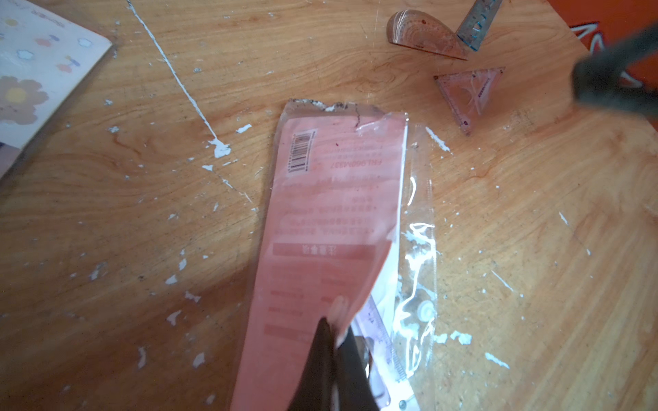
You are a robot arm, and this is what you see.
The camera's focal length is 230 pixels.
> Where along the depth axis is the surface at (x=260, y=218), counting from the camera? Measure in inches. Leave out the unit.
5.5
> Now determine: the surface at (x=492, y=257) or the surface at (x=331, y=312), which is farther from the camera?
surface at (x=492, y=257)
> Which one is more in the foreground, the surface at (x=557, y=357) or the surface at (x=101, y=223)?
surface at (x=101, y=223)
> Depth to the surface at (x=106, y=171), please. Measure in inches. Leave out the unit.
5.0
